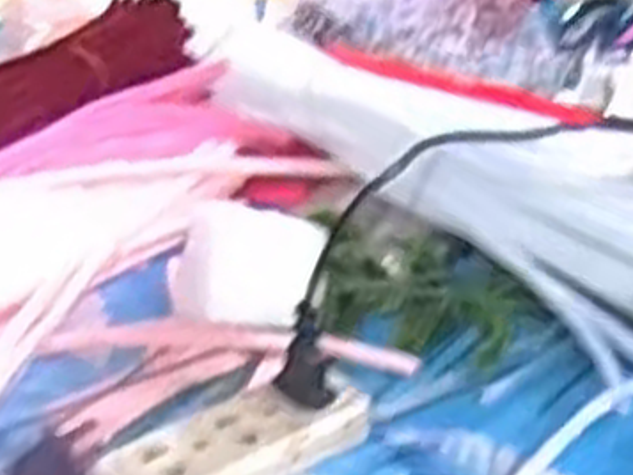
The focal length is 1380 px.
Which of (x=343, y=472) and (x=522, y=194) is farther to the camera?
(x=522, y=194)

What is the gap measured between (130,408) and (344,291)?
0.375 ft

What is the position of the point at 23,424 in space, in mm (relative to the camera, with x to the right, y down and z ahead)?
(-121, 77, 595)

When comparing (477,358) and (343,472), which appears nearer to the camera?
(343,472)

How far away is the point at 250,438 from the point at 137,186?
0.184 meters

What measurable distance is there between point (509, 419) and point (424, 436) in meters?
0.039

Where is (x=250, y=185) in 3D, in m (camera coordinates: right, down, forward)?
(-0.034, -0.027, 0.723)

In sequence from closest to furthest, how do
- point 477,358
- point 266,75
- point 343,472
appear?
point 343,472 → point 477,358 → point 266,75

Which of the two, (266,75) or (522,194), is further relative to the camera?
(266,75)

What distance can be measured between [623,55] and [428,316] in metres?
0.291

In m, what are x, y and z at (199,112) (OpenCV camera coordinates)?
(-0.062, -0.067, 0.747)

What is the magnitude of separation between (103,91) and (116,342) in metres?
0.170

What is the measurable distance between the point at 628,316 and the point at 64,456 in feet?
0.809

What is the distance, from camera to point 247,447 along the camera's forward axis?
21.74 inches

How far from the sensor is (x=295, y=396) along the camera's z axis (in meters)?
0.578

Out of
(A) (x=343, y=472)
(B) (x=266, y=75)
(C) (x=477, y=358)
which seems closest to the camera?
(A) (x=343, y=472)

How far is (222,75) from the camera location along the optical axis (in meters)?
0.733

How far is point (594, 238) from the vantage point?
622 millimetres

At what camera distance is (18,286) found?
25.64 inches

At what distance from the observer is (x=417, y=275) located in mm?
663

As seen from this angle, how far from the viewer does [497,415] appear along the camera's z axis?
1.961 ft

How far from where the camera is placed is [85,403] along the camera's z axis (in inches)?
23.38

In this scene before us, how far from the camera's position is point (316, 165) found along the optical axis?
0.724 m
